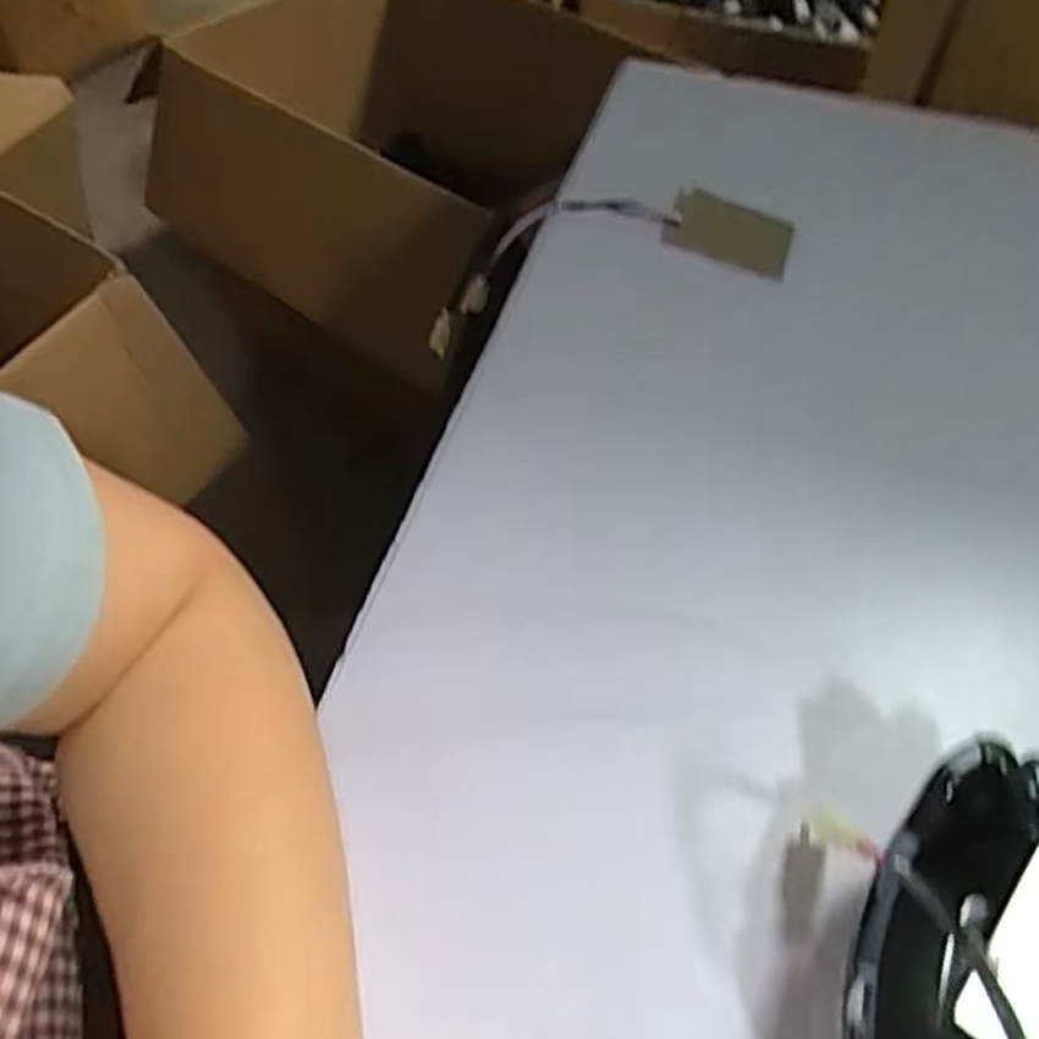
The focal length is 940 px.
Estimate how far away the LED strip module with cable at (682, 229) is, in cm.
61.5
